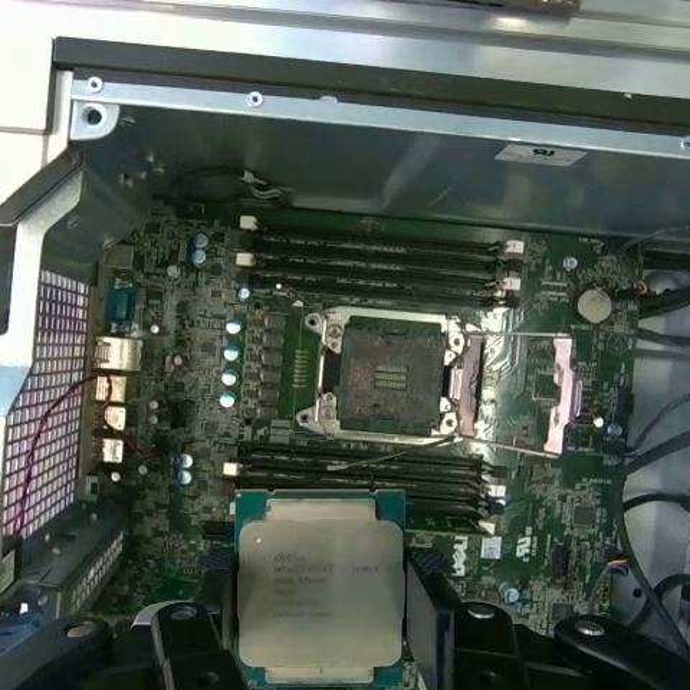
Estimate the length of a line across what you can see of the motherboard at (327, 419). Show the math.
Real span ≈ 30.5 cm
Edges: (92, 406), (625, 437)
Span in pixels = sqrt((625 - 92)^2 + (437 - 406)^2) = 534 px
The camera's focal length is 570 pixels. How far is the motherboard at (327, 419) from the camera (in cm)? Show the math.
Depth = focal length * real span / span in pixels = 570 * 30.5 / 534 = 32.6 cm
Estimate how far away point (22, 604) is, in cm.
21.3
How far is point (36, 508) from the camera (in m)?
0.243
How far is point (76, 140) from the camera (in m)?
0.179
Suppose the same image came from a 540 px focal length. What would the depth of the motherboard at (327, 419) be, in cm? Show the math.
Depth = focal length * real span / span in pixels = 540 * 30.5 / 534 = 30.8 cm
